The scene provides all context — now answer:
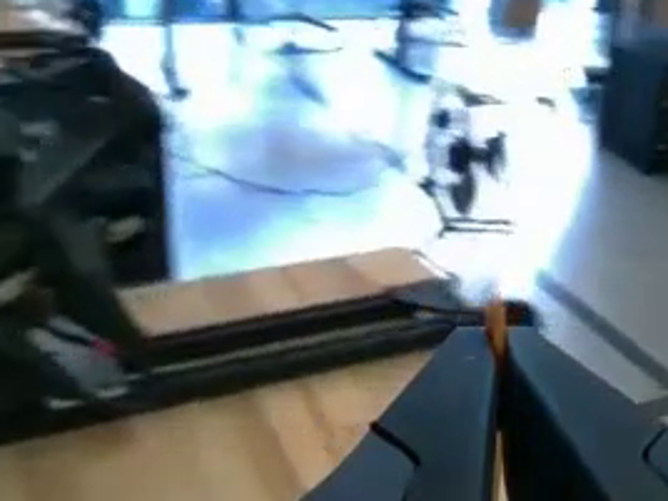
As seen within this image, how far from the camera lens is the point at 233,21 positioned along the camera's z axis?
4.935 meters

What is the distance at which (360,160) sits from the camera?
334.8cm

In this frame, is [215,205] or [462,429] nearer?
[462,429]

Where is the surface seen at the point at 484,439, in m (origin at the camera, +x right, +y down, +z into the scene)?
(0.014, 0.017, 0.074)

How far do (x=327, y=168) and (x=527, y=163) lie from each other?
87.7cm

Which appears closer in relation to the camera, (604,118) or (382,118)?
(604,118)

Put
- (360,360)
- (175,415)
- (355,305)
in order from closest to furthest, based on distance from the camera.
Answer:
(175,415) < (360,360) < (355,305)

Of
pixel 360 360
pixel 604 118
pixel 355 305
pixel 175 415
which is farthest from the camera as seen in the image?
pixel 604 118

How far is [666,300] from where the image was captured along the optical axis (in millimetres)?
2448

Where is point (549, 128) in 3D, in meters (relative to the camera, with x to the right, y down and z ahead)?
(1.057, -0.597, 3.860)

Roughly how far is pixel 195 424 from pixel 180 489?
0.215 feet

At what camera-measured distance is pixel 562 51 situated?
187.77 inches

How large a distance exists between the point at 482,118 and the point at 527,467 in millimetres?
2799

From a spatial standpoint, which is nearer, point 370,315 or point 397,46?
point 370,315

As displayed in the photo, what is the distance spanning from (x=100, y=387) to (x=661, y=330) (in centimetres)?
203.8

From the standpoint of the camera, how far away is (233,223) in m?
2.835

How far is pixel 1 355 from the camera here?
414mm

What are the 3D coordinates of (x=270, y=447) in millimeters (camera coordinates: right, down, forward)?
(-42, 139, 588)

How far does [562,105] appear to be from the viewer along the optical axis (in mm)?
4179

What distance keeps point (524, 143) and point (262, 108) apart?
1234 mm

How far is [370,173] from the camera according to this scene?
3.244 metres

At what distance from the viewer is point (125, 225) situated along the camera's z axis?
484 mm

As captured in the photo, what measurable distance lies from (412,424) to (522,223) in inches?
115.80
